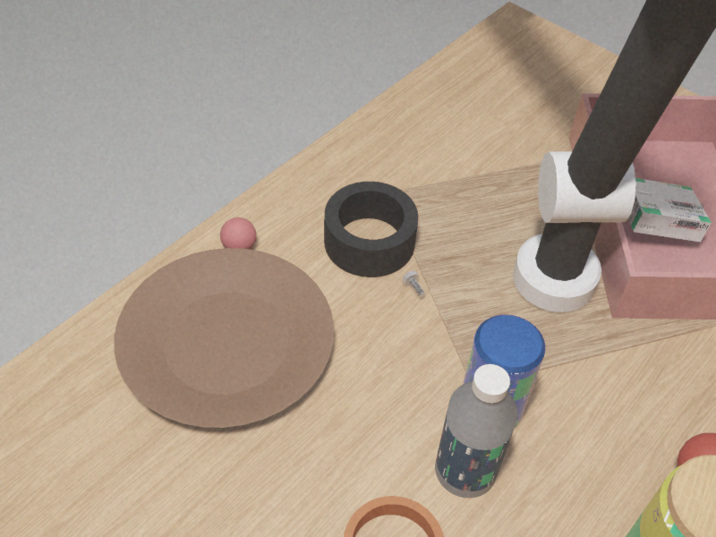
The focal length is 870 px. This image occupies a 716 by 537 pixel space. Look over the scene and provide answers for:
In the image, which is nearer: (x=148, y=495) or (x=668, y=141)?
(x=148, y=495)

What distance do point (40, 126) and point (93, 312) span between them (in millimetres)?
1333

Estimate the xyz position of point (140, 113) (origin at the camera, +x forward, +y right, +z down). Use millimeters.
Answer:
(2176, -544, -390)

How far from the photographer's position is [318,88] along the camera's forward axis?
89.10 inches

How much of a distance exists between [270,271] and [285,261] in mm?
20

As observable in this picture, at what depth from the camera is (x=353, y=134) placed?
1156 mm

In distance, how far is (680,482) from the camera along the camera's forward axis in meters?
0.69

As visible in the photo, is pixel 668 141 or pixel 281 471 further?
pixel 668 141

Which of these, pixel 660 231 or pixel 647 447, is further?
pixel 660 231

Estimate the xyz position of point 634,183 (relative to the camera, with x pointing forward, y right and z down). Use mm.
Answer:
(853, 272, -84)

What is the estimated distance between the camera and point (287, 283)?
973mm

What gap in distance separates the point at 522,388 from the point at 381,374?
0.17 meters

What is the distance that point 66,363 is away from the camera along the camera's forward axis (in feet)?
3.00

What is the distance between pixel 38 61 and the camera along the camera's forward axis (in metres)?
2.29

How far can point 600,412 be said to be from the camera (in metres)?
0.90

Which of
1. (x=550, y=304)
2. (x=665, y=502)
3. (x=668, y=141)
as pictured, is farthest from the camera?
(x=668, y=141)

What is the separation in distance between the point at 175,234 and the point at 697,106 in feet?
3.85

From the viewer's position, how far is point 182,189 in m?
2.01

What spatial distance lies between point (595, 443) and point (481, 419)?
0.654ft

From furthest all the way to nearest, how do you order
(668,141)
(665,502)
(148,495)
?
(668,141), (148,495), (665,502)

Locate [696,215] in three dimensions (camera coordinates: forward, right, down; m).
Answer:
(1.009, 0.394, -0.062)

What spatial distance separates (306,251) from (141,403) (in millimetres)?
263

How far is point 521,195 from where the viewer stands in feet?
3.59
